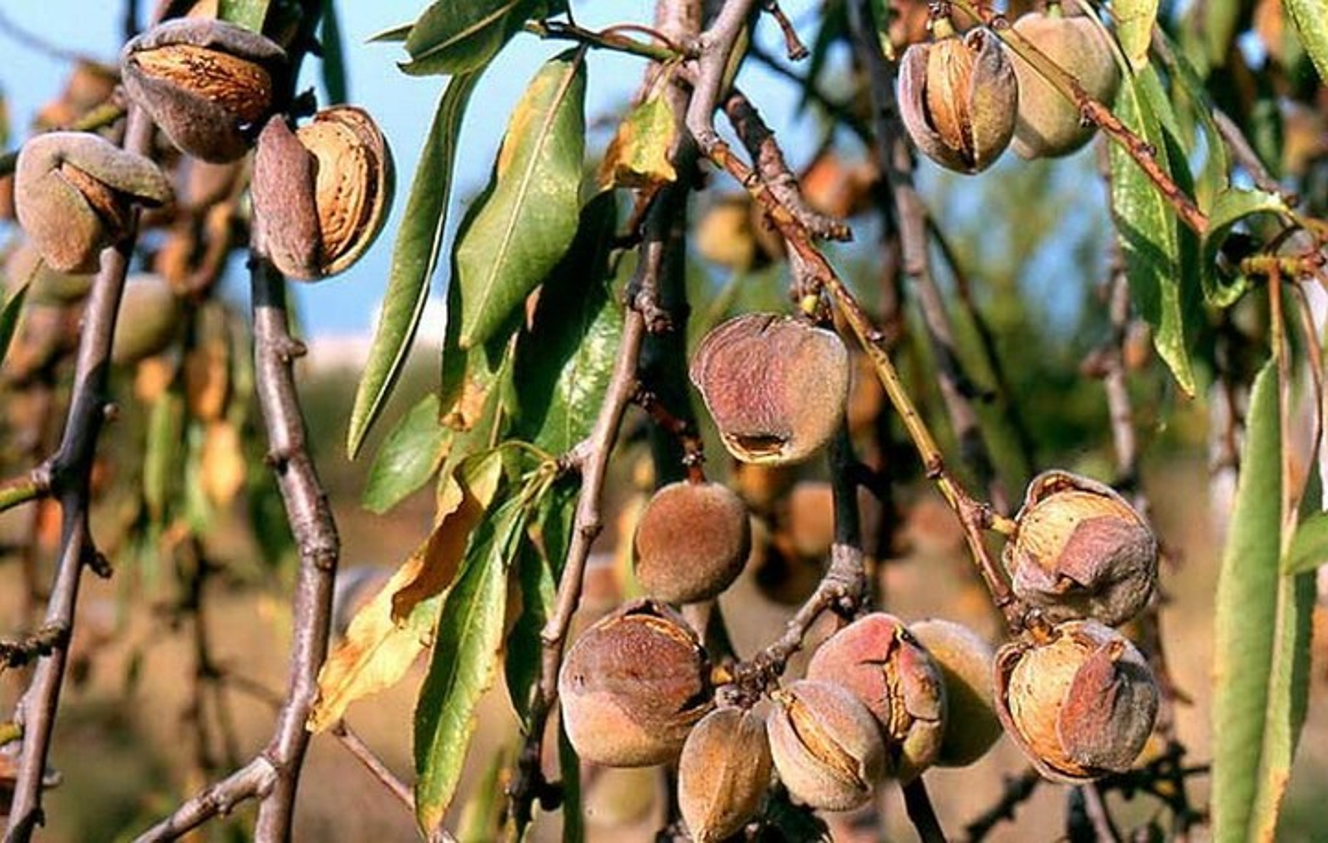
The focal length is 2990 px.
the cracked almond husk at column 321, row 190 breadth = 3 centimeters
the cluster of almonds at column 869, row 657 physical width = 12 centimeters
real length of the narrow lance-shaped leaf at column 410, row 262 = 9 centimeters
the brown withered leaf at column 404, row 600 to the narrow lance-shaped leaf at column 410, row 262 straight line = 8 centimeters
